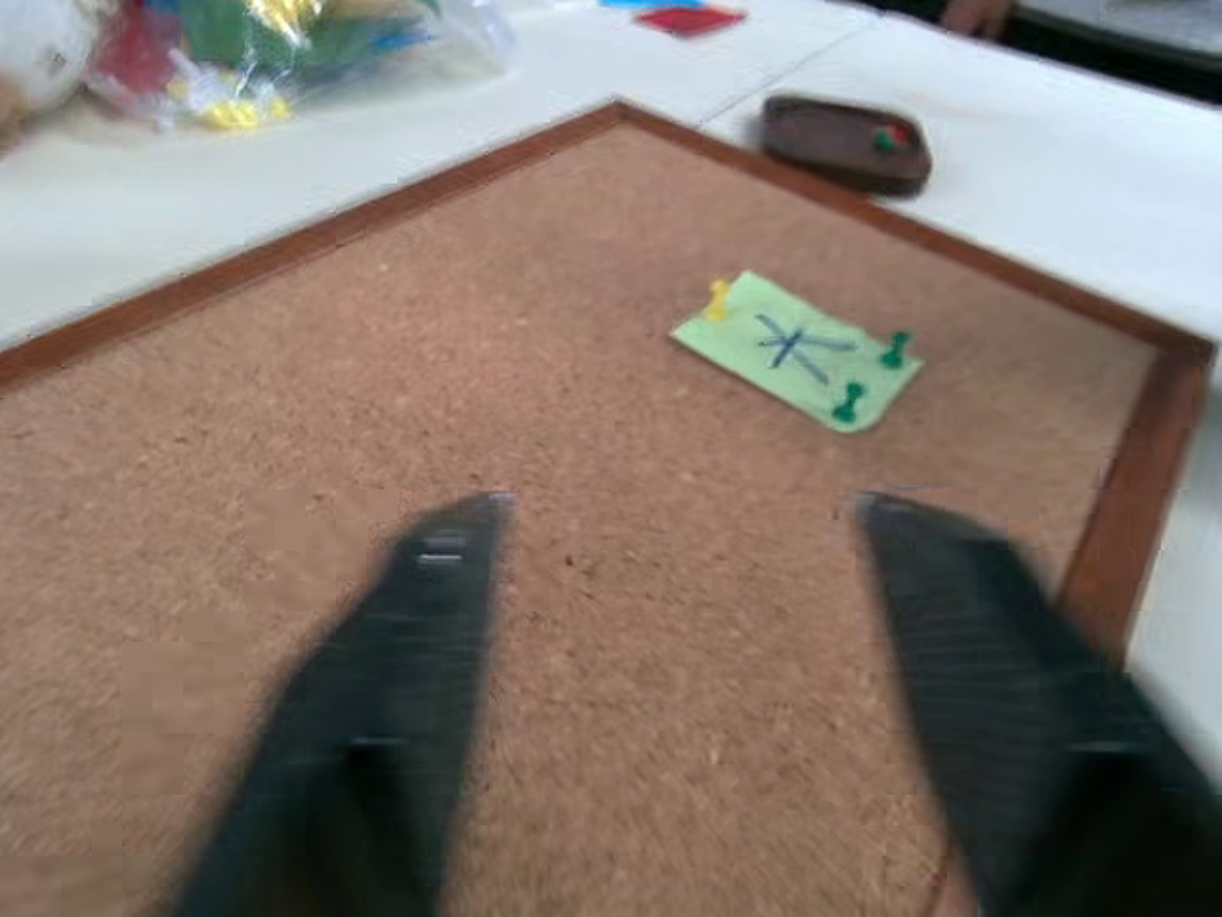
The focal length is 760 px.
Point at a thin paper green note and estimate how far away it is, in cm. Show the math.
Pixel: (816, 362)
Endpoints: (724, 300), (895, 396)
Apparent size = √((895 - 724)² + (396 - 300)²) = 196 px
Physical size ≈ 7.0 cm
Depth = focal length · physical size / apparent size = 760 · 7.0 / 196 = 27.1 cm
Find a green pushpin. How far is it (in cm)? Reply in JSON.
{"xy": [846, 411], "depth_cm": 23.9}
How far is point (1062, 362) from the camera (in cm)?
27.7
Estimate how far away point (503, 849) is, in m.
0.15
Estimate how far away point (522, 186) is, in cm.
33.2
